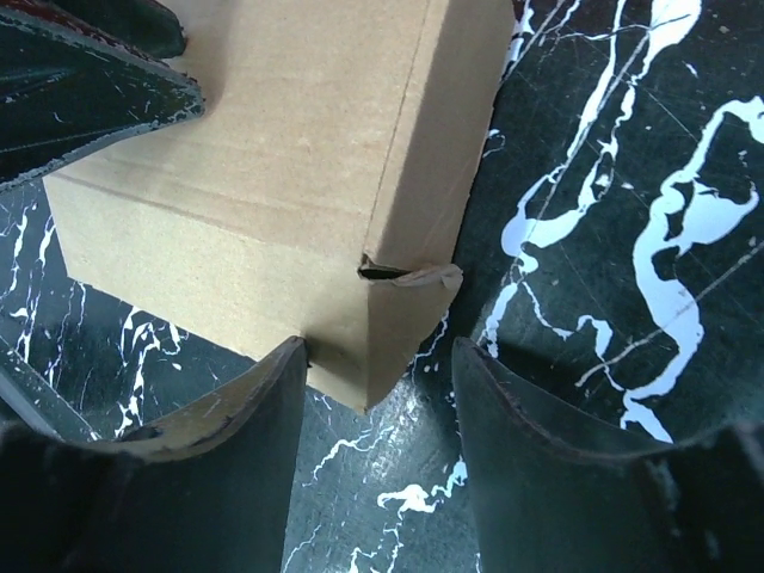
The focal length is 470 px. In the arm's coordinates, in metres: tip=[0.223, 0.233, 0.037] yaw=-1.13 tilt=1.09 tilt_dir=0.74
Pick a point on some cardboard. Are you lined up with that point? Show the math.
Cardboard: pixel (295, 211)
Spot straight below the gripper: (381, 352)
Gap right in the picture ≈ -0.012 m
Gap up in the picture ≈ 0.041 m
Picture right, in the arm's axes = (cos(yaw), sin(yaw)) = (cos(-1.13), sin(-1.13)) = (0.427, -0.904)
Picture up, in the arm's axes = (-sin(yaw), cos(yaw)) = (0.904, 0.427)
Move = gap right · picture right + gap up · picture up = -0.012 · (0.427, -0.904) + 0.041 · (0.904, 0.427) = (0.032, 0.028) m
New position = tip + move = (0.223, 0.233) + (0.032, 0.028) = (0.255, 0.261) m
Length of the move = √(0.032² + 0.028²) = 0.043 m
Lined up (within 0.02 m)? 0.043 ≥ 0.02, so no
